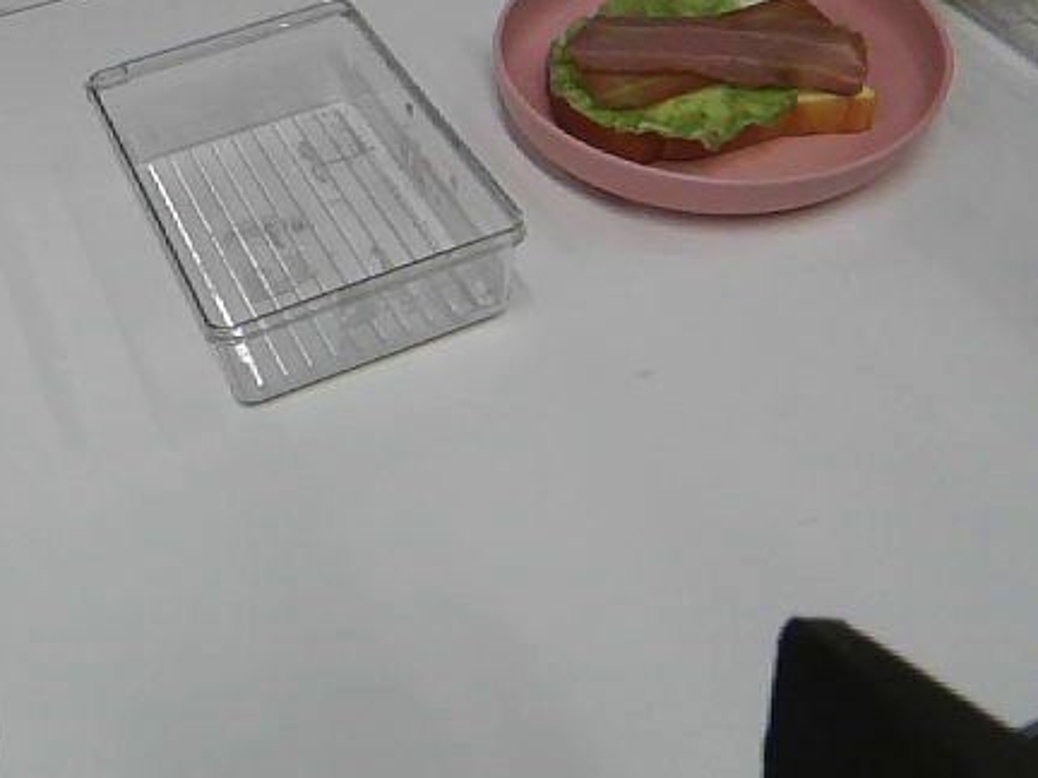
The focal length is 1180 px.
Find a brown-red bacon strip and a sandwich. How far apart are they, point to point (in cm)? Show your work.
Brown-red bacon strip: at (784, 42), depth ≈ 55.4 cm
Sandwich: at (688, 68), depth ≈ 54.9 cm
Gap across the image ≈ 4.7 cm
Depth gap = 55.4 − 54.9 = 0.5 cm
Straight-line distance = √(gap across the image² + depth gap²) = √(4.7² + 0.5²) = 4.7 cm
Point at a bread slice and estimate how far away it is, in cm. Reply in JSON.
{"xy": [820, 114], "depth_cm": 54.7}
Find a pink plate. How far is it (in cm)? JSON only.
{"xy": [784, 174], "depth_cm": 53.9}
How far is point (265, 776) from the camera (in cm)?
37.5
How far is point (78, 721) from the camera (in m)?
0.392
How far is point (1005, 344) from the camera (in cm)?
47.2
